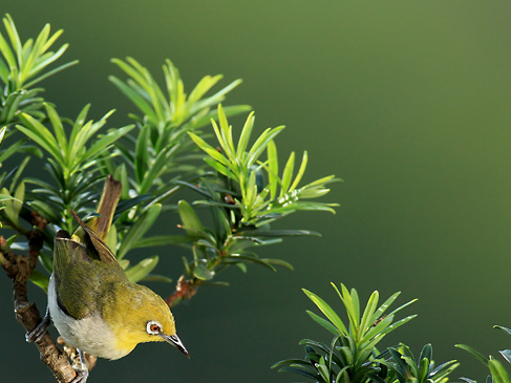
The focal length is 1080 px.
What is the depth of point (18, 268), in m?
0.502
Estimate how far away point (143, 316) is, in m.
0.521
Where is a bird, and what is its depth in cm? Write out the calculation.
Position in the image: (100, 296)
Opposite edges: (108, 176), (114, 359)
Apparent size = √((114 - 108)² + (359 - 176)²) = 183 px
Real size ≈ 8.8 cm
Depth = focal length × real size / apparent size = 1080 × 8.8 / 183 = 51.9 cm
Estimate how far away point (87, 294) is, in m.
0.516
